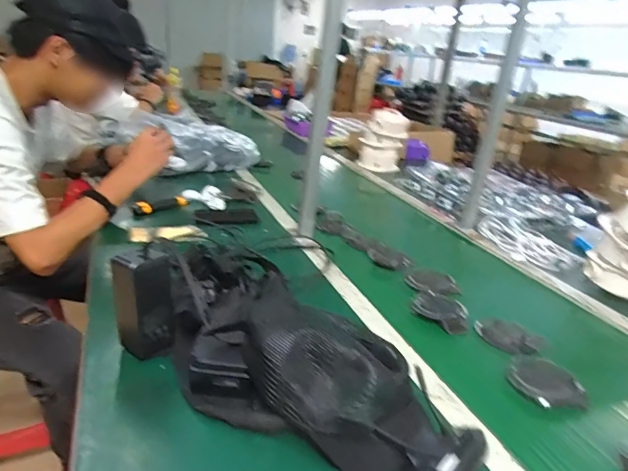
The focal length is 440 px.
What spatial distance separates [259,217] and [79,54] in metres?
0.54

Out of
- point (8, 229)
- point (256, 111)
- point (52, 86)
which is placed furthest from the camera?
point (256, 111)

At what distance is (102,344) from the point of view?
1.927 ft

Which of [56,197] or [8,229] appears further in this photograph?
[56,197]

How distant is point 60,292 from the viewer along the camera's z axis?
1224 millimetres

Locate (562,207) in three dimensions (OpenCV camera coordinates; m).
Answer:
(0.682, -0.078, 1.210)

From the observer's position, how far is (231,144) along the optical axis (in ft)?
4.61

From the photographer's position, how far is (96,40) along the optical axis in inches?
38.21

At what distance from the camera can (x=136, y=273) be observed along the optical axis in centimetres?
52.4

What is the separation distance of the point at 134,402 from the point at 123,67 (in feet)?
3.03

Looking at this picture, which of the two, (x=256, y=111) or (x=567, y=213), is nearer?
(x=567, y=213)

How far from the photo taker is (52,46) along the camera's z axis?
913 mm

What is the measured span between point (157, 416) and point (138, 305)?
0.434 ft

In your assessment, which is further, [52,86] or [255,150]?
[255,150]

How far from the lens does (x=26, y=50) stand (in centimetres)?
108.1

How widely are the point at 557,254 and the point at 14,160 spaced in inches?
45.95

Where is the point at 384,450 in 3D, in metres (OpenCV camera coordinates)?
(0.071, 0.215, 0.441)

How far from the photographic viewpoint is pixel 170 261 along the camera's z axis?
54.4cm

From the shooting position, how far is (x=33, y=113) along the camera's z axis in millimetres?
1088

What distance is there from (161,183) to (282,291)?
848mm

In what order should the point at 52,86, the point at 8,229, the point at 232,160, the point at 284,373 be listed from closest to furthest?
the point at 284,373, the point at 8,229, the point at 52,86, the point at 232,160

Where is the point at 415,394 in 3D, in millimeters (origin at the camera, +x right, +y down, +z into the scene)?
(108, 169, 471)

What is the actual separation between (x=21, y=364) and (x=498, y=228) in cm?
112.1
